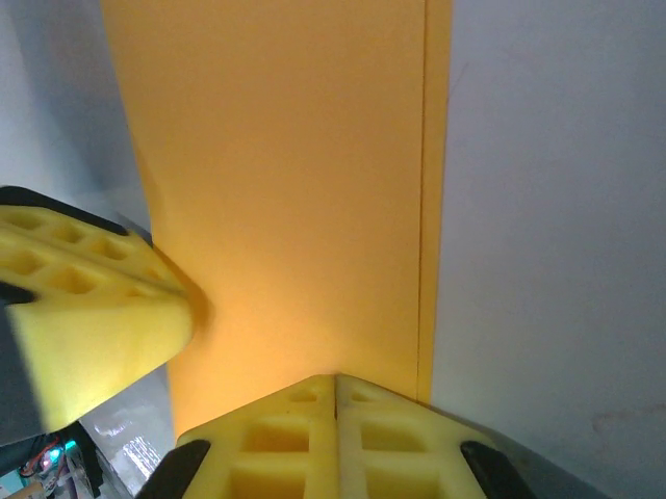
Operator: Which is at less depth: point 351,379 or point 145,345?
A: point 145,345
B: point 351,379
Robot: B: point 351,379
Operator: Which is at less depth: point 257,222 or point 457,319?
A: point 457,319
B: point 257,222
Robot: A: point 457,319
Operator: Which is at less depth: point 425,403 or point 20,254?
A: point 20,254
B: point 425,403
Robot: B: point 425,403
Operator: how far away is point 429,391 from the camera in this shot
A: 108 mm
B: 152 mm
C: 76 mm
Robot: C: 76 mm
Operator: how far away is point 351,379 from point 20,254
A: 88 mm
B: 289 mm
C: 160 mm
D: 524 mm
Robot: A: 88 mm
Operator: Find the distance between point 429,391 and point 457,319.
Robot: 17 mm
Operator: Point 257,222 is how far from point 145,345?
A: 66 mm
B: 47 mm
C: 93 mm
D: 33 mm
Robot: B: 47 mm
